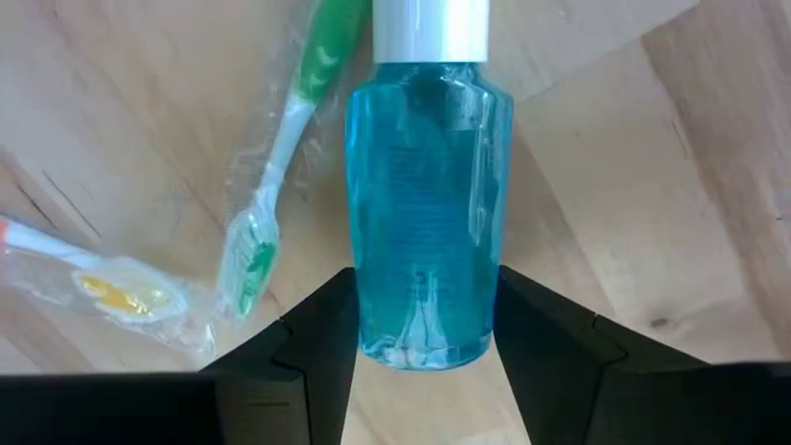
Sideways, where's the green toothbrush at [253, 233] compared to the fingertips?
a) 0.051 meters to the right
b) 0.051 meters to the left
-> b
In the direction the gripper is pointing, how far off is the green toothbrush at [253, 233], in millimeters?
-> 13 millimeters.
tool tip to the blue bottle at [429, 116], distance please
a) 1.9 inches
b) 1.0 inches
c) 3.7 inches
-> a
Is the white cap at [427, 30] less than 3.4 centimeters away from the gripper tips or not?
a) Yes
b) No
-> b
